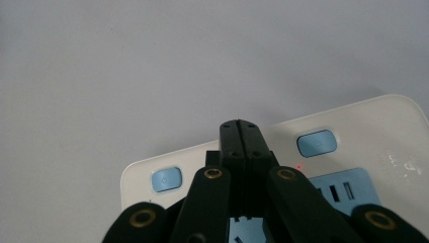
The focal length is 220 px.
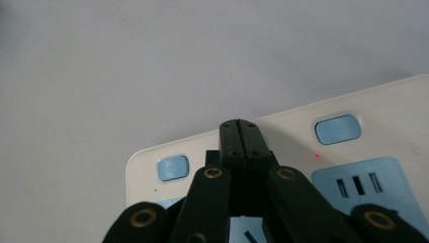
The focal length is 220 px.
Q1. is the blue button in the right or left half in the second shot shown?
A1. right

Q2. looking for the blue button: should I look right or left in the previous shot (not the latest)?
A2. right

